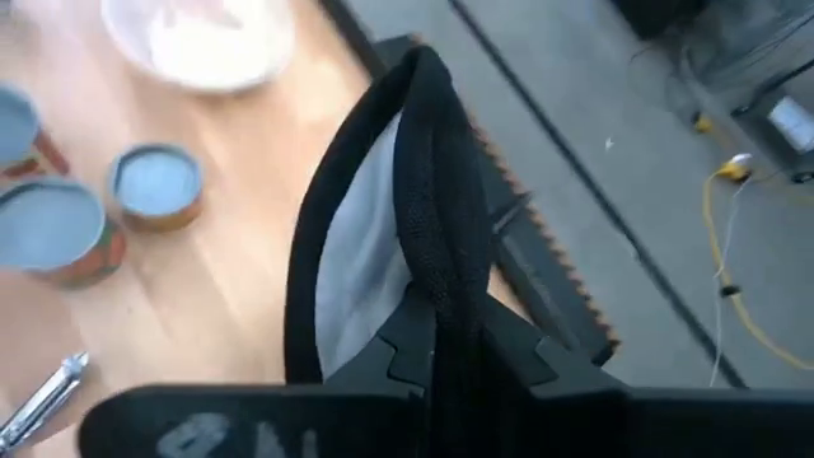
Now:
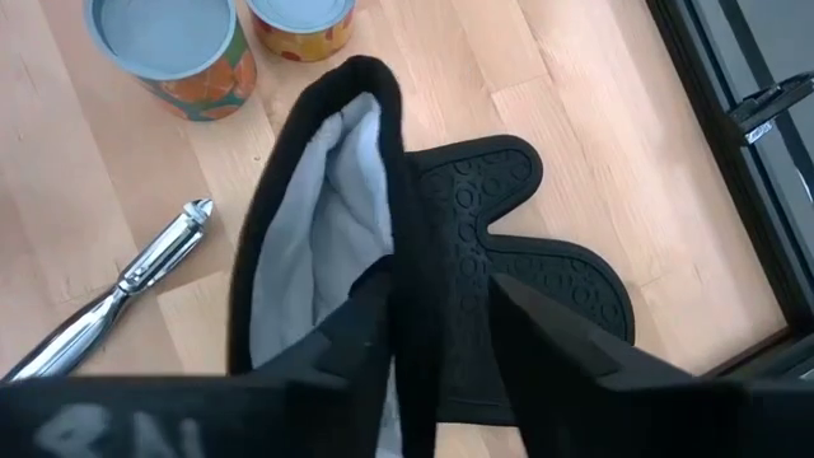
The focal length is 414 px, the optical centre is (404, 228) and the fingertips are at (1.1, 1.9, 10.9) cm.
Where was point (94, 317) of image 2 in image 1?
out of view
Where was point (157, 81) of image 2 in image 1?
[42, 271]
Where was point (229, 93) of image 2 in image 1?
[103, 267]
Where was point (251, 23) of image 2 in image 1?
[120, 214]
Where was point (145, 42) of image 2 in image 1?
[31, 243]
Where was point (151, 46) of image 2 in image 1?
[37, 245]
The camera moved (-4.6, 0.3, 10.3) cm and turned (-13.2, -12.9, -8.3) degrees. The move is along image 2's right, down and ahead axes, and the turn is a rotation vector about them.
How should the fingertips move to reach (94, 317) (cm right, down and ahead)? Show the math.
Match in image 1: out of view, so can't triangulate
Depth by eye ≈ 20.9 cm
Right of the camera ≈ -15.9 cm
Down from the camera ≈ 4.6 cm
Offset = (right, down, depth) - fingertips = (-15.9, 4.6, 20.9) - (1.1, 1.9, 10.9) = (-17.0, 2.7, 10.0) cm
Is that point where the fingertips would close? no
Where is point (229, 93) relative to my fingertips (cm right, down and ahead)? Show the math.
Match in image 1: (103, 267)
Lens distortion: small
Without the rotation = (103, 267) rotated by (13.2, 12.9, 8.3) degrees = (228, 139)
Shift in y = 139 - 93 = 46 px
Pixels from centre = 139 - 228 = -89 px
Depth = (focal length × move down - pixels from centre × move ahead) / shift = (414 × 0.3 - (-89) × 10.3) / 46 = (124.2 - (-916.7)) / 46 = 1040.9 / 46 = 22.6 cm
Right of the camera = (x - centre x) × depth / focal length = (229 - 404) × 22.6 / 414 = -9.6 cm
Down from the camera = (y - centre y) × depth / focal length = (93 - 228) × 22.6 / 414 = -7.4 cm
Offset = (right, down, depth) - fingertips = (-9.6, -7.4, 22.6) - (1.1, 1.9, 10.9) = (-10.7, -9.3, 11.7) cm
Is that point where the fingertips would close? no
